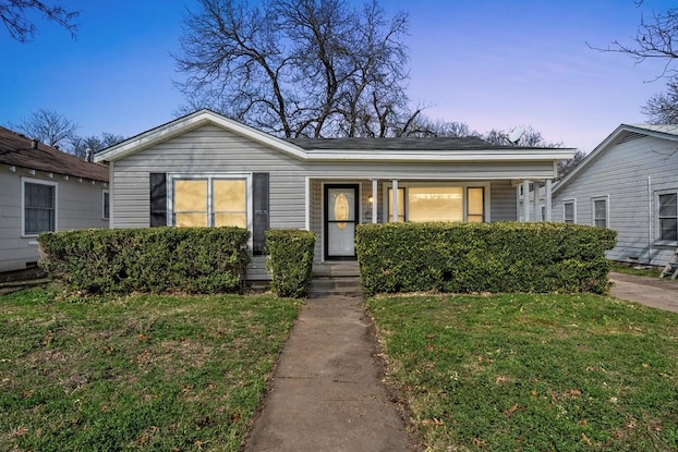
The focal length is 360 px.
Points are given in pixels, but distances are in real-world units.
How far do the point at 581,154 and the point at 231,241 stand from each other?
4475 centimetres

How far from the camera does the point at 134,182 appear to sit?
7967 mm

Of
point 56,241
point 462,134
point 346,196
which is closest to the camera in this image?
point 56,241

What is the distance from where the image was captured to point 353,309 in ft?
19.8

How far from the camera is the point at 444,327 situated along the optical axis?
4.68 meters

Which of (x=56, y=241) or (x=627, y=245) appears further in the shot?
(x=627, y=245)

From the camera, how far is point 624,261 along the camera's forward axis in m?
12.5

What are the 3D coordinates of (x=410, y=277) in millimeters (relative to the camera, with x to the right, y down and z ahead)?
(1337, 958, 6781)

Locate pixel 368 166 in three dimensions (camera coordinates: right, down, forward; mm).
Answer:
(697, -1397, 8415)

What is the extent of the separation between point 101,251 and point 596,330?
785 cm

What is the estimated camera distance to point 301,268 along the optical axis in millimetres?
6559

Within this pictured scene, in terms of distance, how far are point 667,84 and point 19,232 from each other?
55.0 ft

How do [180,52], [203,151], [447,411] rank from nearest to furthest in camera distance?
[447,411]
[203,151]
[180,52]

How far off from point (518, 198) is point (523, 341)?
6.74 m

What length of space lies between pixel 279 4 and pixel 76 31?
17.4 metres

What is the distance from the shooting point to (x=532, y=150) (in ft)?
27.0

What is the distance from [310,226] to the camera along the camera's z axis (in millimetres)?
8674

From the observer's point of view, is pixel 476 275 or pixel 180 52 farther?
pixel 180 52

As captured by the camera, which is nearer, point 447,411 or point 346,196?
point 447,411

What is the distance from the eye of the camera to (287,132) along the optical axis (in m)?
23.4

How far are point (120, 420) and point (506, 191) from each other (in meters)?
9.90

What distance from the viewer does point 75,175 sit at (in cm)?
1146

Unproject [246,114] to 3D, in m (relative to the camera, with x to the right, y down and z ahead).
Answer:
(-5.97, -7.21, 23.46)
